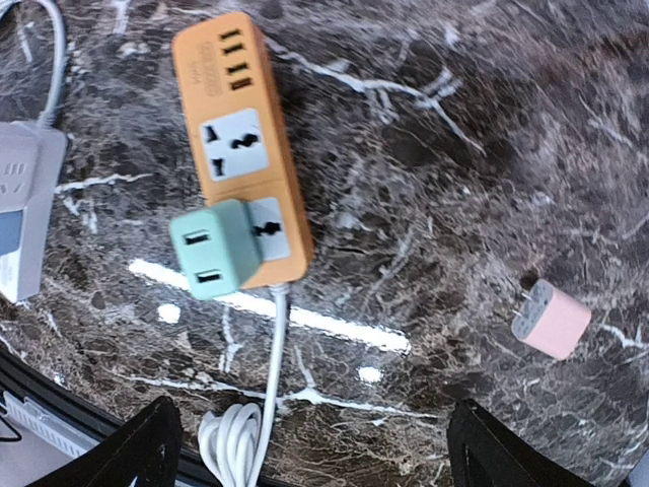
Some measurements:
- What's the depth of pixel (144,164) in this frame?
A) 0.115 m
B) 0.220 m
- B) 0.220 m
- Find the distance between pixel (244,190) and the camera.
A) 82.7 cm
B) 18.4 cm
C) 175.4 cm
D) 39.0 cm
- B) 18.4 cm
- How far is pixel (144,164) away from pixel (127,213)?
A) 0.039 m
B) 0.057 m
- A) 0.039 m
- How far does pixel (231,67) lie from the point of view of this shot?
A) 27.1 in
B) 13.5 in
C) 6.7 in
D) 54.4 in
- C) 6.7 in
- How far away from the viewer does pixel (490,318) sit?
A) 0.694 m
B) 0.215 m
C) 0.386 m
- B) 0.215 m
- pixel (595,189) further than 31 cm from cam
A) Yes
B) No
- B) No
